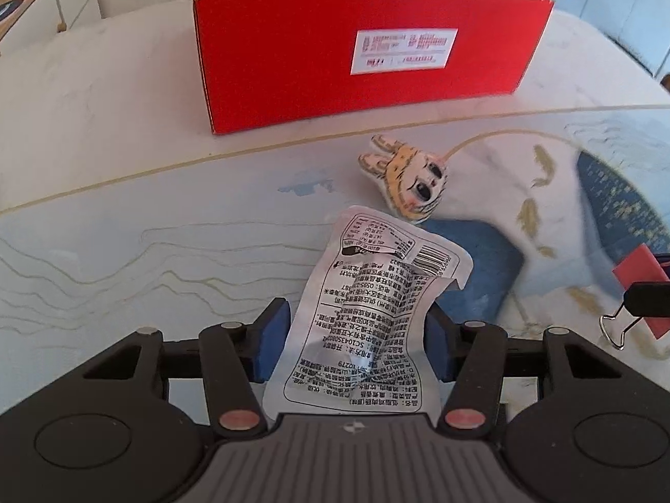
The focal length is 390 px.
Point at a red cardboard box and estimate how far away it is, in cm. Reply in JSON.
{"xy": [324, 18], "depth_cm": 21.1}
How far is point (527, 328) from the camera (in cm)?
19.7
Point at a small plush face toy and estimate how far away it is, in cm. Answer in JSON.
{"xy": [409, 176], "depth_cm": 21.9}
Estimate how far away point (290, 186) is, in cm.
24.1
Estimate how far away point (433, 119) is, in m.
0.297
